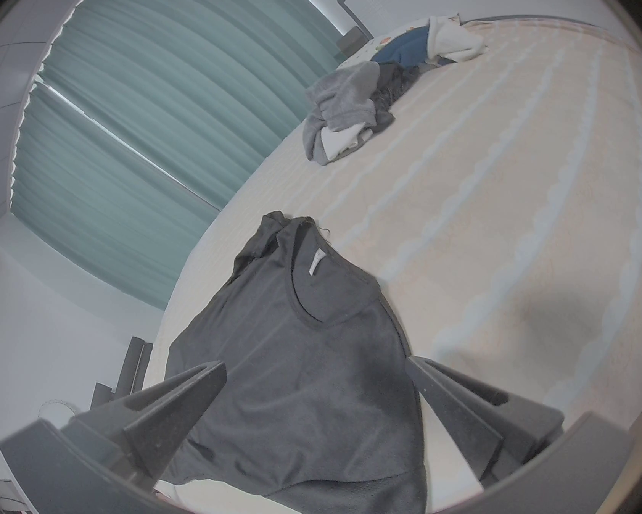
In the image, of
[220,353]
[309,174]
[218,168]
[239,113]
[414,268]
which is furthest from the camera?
[218,168]

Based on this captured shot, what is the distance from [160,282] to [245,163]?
1626 millimetres

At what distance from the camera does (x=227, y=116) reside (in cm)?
117.3

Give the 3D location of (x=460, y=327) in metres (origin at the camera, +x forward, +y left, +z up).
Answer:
(0.108, -0.091, -0.044)

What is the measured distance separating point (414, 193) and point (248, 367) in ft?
0.92

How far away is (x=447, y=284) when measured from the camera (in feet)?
0.42

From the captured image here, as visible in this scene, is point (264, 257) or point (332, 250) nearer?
point (332, 250)

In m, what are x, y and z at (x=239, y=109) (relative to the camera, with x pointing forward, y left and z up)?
(1.167, 0.573, 1.076)

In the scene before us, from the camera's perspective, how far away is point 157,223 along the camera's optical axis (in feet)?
4.75

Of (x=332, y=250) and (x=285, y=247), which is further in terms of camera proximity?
(x=285, y=247)

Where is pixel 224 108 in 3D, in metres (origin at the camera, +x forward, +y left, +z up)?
(1.133, 0.683, 1.077)

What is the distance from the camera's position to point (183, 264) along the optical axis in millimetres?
1769

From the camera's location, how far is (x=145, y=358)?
1527 mm

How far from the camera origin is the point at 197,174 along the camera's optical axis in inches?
53.08

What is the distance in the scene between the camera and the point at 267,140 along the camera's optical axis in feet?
4.47

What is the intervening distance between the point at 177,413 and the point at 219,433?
0.23 meters

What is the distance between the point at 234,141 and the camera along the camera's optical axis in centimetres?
129.5

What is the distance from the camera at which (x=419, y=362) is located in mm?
83

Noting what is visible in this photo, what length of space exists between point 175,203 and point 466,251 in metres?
1.92

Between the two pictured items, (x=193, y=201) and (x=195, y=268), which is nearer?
(x=195, y=268)

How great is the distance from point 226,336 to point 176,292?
36.79 inches

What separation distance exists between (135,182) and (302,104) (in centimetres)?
149.4

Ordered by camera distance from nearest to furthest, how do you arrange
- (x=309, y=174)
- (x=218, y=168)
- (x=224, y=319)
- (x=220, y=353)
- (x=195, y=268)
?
(x=220, y=353), (x=224, y=319), (x=309, y=174), (x=195, y=268), (x=218, y=168)
